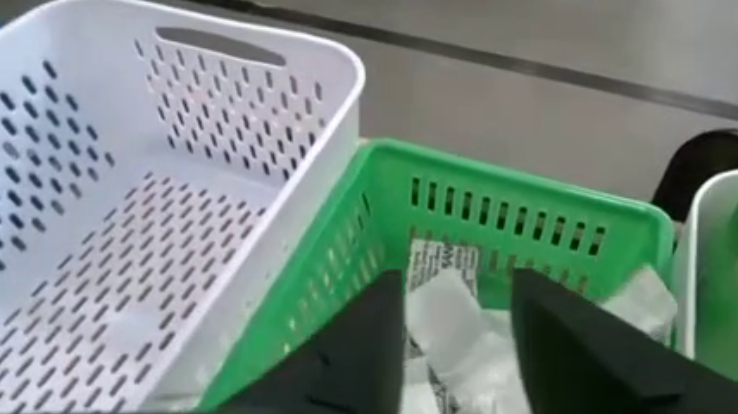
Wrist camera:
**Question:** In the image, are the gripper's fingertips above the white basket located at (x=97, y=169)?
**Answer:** No.

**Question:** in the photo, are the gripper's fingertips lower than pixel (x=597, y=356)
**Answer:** No.

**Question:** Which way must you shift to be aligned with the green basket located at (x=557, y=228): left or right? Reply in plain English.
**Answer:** Should be right.

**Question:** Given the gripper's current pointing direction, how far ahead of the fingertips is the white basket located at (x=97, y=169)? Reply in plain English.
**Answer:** That'd be 15.7 cm.

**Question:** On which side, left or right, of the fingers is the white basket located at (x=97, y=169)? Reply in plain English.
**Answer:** Left.

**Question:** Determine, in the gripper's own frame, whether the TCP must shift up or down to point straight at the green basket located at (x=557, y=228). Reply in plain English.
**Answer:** Shift down.

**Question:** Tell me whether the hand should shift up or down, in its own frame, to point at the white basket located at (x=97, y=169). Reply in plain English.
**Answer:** Move down.

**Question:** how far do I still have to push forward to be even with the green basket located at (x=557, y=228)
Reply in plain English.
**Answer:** 9.2 cm along the approach axis.

